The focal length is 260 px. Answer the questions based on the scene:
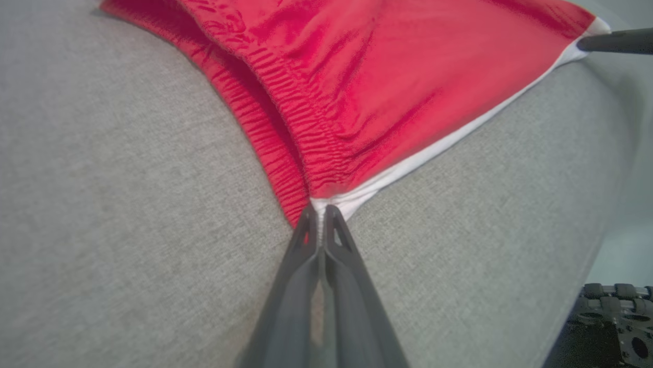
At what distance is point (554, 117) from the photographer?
169 mm

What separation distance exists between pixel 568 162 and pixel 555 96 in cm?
5.9

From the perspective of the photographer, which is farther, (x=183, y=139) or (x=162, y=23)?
(x=162, y=23)

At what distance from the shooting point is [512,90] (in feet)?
0.547

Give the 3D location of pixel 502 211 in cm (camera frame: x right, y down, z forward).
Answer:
(8.6, 1.3, 12.4)

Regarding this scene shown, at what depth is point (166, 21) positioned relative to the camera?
0.432 feet

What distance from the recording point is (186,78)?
122 mm

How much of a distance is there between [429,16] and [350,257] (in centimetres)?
17.8

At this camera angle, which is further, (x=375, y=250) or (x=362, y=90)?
(x=362, y=90)

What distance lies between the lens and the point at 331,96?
120mm

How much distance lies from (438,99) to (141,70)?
15.0 centimetres

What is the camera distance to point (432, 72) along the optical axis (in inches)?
5.83

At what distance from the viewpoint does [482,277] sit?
0.107m

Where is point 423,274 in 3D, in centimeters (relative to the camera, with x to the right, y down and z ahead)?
(3.8, 3.6, 10.1)

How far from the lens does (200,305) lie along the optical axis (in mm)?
79

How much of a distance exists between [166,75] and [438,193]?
13.9cm

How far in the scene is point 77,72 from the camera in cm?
11.4

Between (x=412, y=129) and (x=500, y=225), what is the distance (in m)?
0.062

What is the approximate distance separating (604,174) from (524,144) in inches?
2.66

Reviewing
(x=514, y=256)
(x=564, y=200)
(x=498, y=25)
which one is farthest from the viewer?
(x=498, y=25)

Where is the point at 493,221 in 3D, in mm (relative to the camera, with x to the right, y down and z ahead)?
(79, 18, 120)

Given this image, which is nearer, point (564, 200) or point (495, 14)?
point (564, 200)

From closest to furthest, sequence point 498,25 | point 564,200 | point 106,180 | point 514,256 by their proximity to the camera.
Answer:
point 106,180 → point 514,256 → point 564,200 → point 498,25
